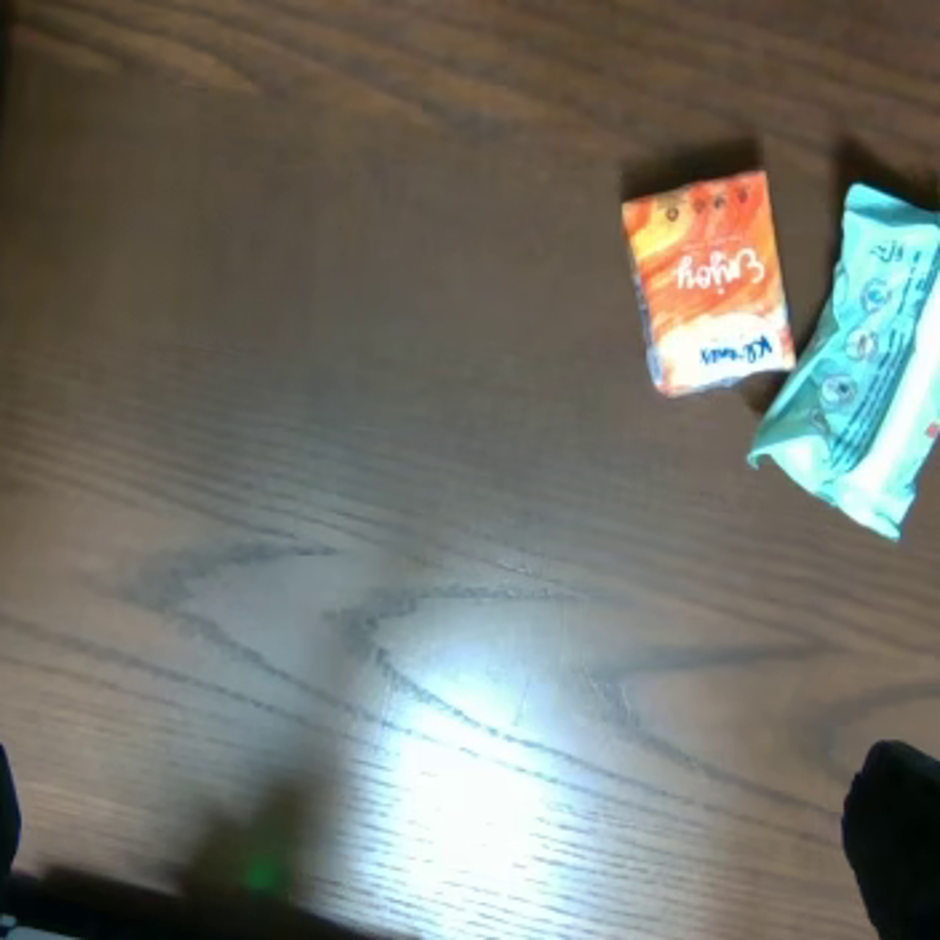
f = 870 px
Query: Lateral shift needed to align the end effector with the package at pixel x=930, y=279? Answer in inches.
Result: right: 7.3 in
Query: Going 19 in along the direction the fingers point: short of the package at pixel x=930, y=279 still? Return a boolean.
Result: false
